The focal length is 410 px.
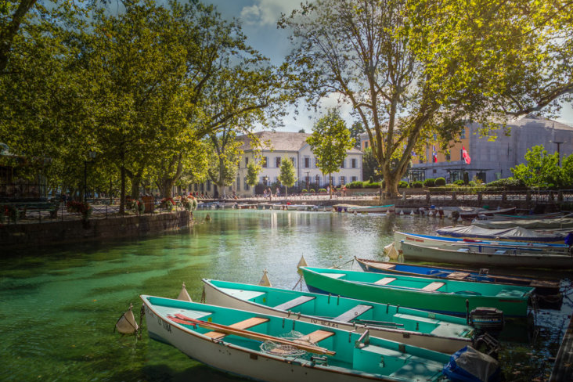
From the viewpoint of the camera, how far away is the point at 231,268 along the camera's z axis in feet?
48.9

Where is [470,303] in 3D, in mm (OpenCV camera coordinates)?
(3589, 2203, 8144)

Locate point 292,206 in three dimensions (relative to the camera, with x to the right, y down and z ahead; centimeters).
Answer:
(68, 186, 4975)

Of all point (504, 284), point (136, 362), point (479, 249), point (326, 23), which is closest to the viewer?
point (136, 362)

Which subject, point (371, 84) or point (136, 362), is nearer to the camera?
point (136, 362)

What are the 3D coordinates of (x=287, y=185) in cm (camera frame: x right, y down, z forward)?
(16, -97, 6939)

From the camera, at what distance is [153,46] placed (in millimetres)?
25436

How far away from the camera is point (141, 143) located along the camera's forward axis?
23498 mm

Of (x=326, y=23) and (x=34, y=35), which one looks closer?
(x=34, y=35)

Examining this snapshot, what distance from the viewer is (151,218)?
87.5 feet

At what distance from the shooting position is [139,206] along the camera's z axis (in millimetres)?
26974

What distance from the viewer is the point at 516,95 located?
895 inches

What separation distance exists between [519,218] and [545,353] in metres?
15.9

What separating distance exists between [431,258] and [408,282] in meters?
5.95

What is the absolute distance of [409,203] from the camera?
1550 inches

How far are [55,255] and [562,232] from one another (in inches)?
849

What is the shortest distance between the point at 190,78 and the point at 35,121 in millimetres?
13919

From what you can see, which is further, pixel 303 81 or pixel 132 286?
pixel 303 81

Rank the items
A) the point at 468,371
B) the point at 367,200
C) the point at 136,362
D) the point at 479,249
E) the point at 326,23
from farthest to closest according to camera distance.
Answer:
the point at 367,200 → the point at 326,23 → the point at 479,249 → the point at 136,362 → the point at 468,371

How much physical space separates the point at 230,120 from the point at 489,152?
140ft

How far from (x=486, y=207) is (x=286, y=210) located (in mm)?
22683

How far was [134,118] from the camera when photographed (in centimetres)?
2342

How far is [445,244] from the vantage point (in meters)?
15.9
